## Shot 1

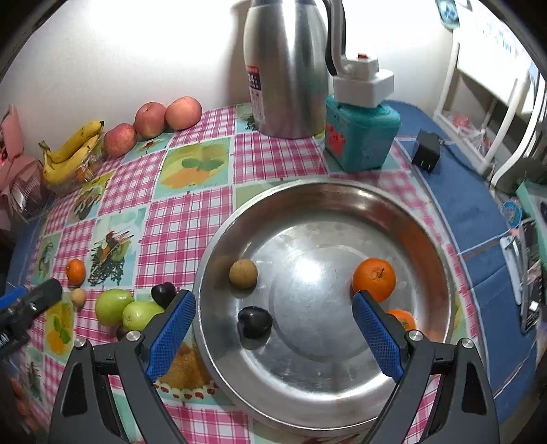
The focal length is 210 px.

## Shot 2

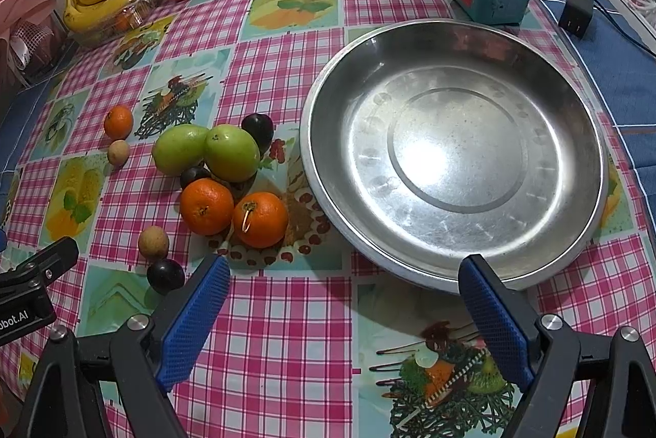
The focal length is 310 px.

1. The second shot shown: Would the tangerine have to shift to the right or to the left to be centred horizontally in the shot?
right
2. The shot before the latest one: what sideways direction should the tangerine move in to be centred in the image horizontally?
left
